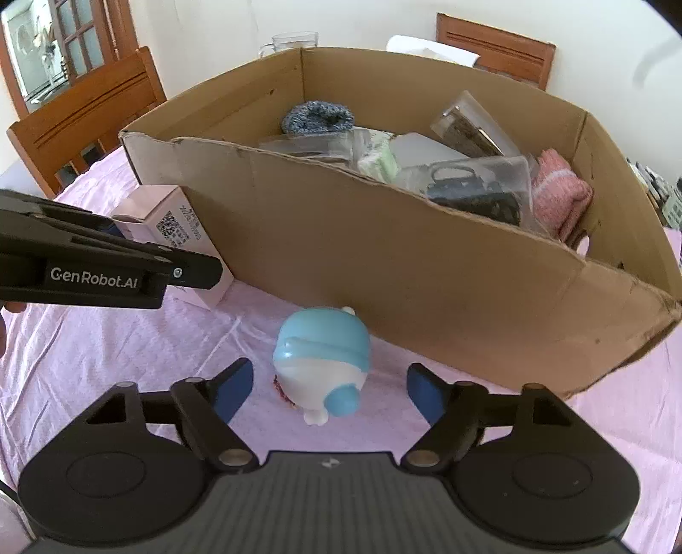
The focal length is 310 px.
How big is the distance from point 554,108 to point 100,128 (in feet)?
2.603

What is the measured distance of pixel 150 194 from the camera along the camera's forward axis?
0.450 ft

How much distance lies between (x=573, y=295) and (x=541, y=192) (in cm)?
15.4

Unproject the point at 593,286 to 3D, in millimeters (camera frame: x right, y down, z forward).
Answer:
(85, -2, 76)

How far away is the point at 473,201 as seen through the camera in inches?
5.85

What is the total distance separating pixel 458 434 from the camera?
6.4 cm

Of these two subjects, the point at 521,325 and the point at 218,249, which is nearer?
the point at 521,325

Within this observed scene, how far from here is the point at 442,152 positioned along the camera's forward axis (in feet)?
0.729

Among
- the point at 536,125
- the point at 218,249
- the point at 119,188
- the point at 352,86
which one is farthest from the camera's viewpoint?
the point at 119,188

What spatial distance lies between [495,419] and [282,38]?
56.8 cm

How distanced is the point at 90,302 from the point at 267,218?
78 millimetres

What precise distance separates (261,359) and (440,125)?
0.219 metres

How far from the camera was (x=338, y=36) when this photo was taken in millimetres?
894

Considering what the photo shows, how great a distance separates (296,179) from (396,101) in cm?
22.2

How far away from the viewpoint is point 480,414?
0.075m

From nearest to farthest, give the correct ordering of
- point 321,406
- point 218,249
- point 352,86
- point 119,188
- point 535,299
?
point 535,299, point 321,406, point 218,249, point 352,86, point 119,188

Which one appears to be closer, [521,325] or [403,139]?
[521,325]

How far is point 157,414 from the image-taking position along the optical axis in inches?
3.00

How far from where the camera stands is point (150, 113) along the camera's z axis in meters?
0.153

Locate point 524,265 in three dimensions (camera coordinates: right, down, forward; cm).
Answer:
(6.1, -0.8, 8.5)

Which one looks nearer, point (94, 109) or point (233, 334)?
point (233, 334)

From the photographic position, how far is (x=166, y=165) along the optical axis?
0.443ft

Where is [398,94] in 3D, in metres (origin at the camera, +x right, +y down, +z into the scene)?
(0.064, -0.184, 0.250)
